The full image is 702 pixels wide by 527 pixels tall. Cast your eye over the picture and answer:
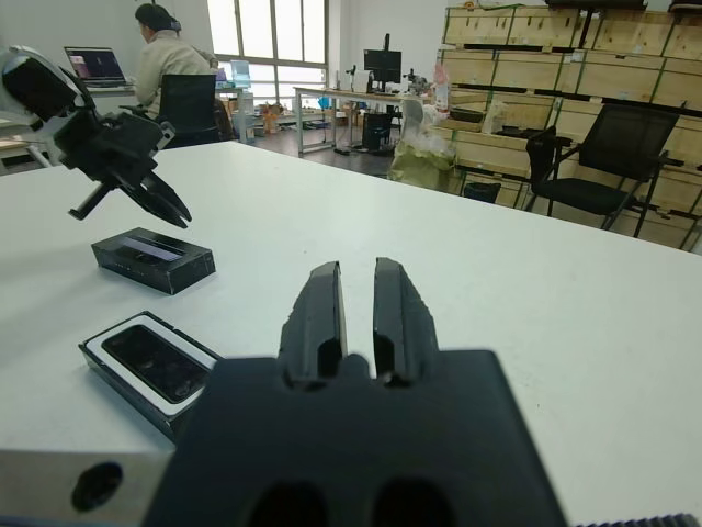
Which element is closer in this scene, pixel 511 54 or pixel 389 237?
pixel 389 237

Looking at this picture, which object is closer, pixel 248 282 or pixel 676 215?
pixel 248 282

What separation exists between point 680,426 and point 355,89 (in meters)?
4.162

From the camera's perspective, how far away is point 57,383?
0.216 m

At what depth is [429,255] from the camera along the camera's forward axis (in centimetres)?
41.9

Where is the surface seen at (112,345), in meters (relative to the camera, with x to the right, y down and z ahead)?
(-0.172, 0.044, 0.222)

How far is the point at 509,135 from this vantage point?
2.344 metres

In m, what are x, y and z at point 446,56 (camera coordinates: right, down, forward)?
(0.680, -1.813, 2.612)

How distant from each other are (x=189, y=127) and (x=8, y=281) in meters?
2.128

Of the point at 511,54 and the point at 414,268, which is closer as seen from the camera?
the point at 414,268

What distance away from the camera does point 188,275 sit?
1.048 feet

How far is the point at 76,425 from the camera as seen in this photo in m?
0.191

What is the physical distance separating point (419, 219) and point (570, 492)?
41.9 cm

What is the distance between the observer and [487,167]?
2458mm

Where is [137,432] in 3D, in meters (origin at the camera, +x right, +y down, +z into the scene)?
(-0.134, 0.089, 0.192)

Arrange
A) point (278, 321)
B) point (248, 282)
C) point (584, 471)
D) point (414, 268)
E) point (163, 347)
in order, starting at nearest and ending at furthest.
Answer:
point (584, 471)
point (163, 347)
point (278, 321)
point (248, 282)
point (414, 268)

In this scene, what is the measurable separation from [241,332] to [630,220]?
103.87 inches

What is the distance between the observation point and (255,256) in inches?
15.16

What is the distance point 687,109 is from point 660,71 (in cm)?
26.7

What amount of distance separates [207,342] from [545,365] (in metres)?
0.271

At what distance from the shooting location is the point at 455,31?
98.85 inches

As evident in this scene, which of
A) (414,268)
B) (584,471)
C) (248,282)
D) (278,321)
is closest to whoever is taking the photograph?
(584,471)

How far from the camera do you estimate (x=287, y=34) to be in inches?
177.77
